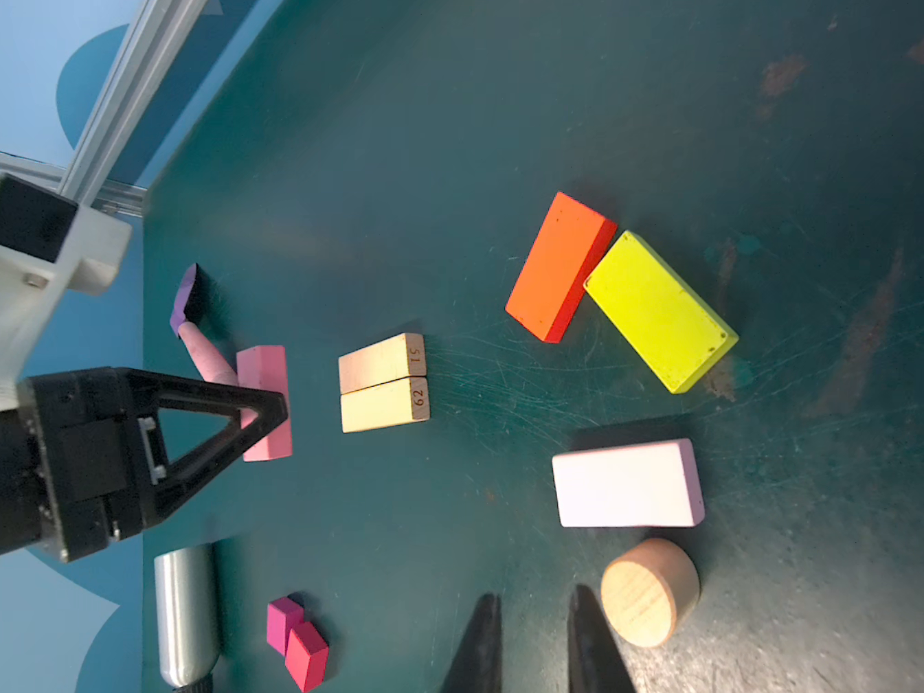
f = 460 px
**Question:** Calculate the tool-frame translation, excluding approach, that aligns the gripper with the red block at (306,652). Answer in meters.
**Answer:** Move the gripper 0.154 m left and 0.245 m down.

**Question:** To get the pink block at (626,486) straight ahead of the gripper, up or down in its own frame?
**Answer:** Go down.

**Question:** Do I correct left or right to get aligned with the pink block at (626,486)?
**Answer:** Right, judging by the image.

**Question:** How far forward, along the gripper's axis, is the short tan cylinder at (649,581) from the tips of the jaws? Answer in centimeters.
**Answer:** Approx. 5.2 cm.

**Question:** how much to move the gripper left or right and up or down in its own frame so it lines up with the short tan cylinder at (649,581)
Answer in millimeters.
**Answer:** Shift 47 mm right and 56 mm down.

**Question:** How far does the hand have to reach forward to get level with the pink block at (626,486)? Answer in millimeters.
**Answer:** 83 mm ahead.

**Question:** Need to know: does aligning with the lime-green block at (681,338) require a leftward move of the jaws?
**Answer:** no

